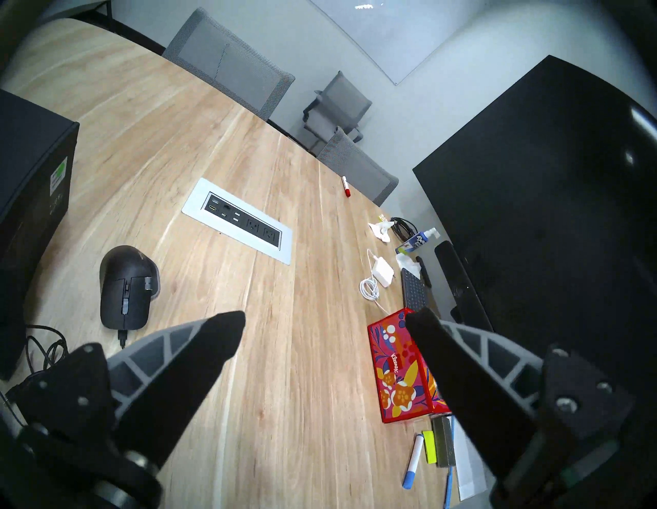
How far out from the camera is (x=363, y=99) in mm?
2308

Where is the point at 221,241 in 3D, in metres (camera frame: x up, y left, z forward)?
(0.012, 0.197, 0.466)

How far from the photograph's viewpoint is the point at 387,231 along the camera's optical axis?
115.2 centimetres

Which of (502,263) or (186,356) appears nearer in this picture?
(186,356)

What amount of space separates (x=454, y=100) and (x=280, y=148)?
4.579ft

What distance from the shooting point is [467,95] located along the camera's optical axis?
1.461 metres

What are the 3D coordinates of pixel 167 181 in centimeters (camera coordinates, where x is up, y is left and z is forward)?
(12.7, 30.3, 45.1)

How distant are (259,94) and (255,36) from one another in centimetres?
171.0

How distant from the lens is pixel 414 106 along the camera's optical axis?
1.891 meters

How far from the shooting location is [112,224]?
33.5 centimetres

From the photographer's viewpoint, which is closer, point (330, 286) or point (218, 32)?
point (330, 286)

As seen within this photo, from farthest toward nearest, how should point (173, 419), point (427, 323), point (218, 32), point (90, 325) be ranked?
point (218, 32), point (90, 325), point (427, 323), point (173, 419)

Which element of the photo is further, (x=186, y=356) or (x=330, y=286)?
(x=330, y=286)

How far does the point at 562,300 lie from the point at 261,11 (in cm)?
276.6

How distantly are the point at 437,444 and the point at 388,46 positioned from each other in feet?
9.135

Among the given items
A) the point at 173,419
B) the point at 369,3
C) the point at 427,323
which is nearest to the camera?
the point at 173,419

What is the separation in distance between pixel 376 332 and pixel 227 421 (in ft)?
1.283

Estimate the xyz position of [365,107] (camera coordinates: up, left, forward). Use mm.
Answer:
(1371, -399, 2360)

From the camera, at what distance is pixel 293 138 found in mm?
2628

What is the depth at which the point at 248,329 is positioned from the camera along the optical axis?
0.405 metres

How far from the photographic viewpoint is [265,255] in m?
0.526

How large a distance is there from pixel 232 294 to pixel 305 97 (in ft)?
8.159

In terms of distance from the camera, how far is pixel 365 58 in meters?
2.117
